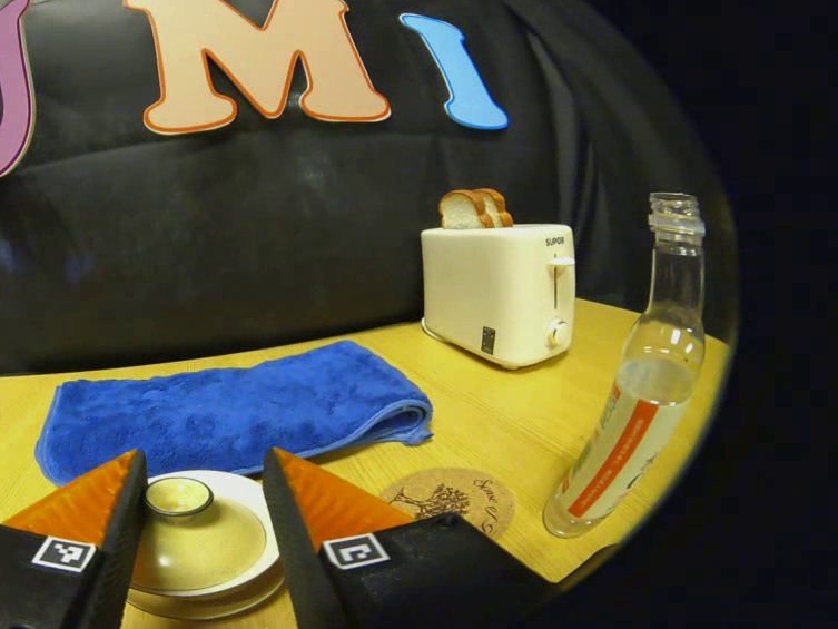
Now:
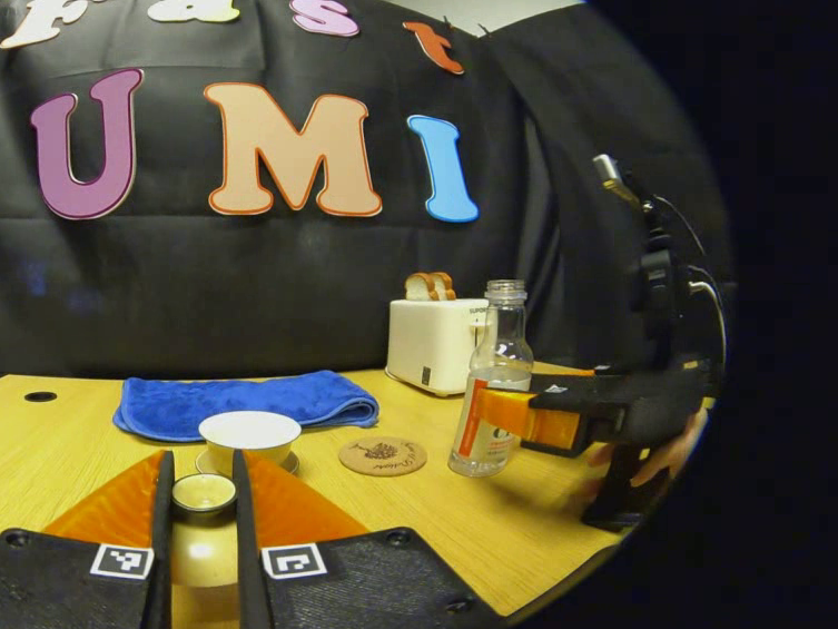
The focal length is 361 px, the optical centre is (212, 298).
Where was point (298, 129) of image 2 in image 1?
[259, 25]
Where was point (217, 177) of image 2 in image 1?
[152, 92]
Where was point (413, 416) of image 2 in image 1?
[477, 411]
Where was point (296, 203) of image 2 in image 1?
[271, 109]
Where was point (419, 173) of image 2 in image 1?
[427, 72]
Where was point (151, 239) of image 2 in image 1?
[79, 187]
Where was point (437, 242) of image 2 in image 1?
[468, 153]
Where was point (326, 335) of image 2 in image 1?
[340, 287]
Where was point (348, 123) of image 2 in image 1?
[325, 16]
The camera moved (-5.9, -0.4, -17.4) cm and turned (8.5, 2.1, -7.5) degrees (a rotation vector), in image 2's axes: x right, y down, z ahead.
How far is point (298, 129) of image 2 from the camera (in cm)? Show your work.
In image 1: (259, 25)
Lens distortion: too large to triangulate
Depth ≈ 58.4 cm
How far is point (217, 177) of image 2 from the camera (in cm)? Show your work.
In image 1: (152, 92)
Lens distortion: too large to triangulate
Depth ≈ 58.8 cm
